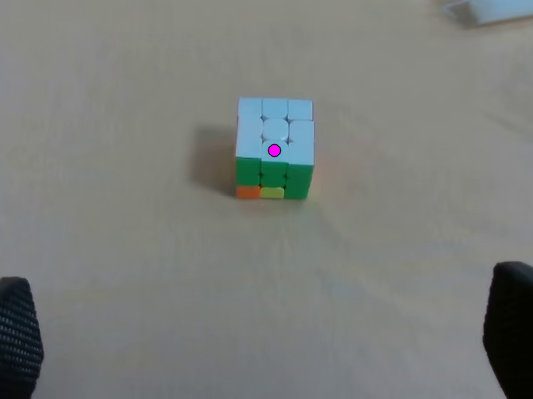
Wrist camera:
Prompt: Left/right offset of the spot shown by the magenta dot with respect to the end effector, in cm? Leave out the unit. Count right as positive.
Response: 1.6

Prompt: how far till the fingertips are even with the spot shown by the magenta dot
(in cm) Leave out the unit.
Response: 19.8

